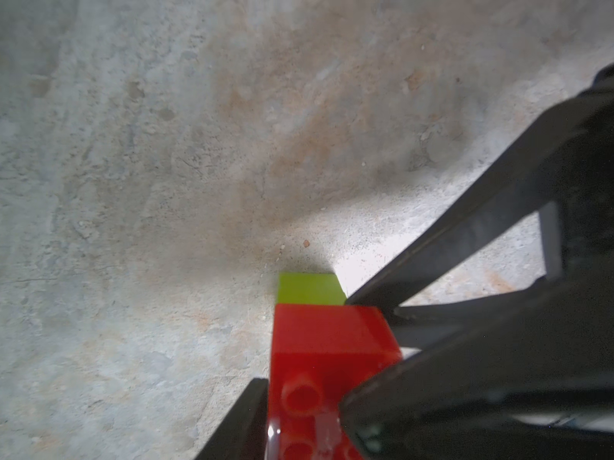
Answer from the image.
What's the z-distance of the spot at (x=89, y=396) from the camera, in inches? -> 5.4 in.
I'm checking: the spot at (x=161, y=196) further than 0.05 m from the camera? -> Yes.
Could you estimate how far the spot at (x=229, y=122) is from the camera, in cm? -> 11.2 cm.
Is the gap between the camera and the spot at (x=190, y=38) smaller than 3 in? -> No.
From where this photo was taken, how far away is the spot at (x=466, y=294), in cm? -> 14.7 cm.
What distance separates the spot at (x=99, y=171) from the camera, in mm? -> 112 mm.
